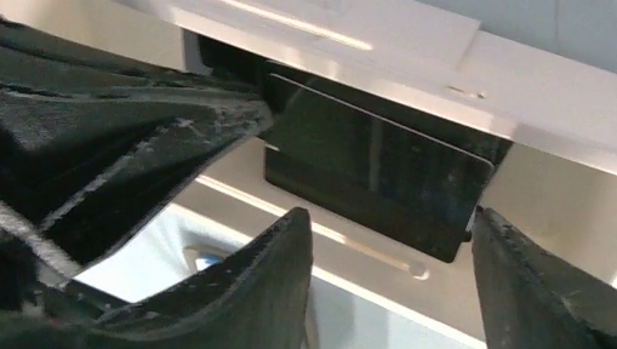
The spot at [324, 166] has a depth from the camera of 20.0 centimeters.
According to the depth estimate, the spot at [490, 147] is 16.1 centimeters from the camera.
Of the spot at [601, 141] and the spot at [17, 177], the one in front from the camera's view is the spot at [601, 141].
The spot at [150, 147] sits 17.6 centimeters from the camera.
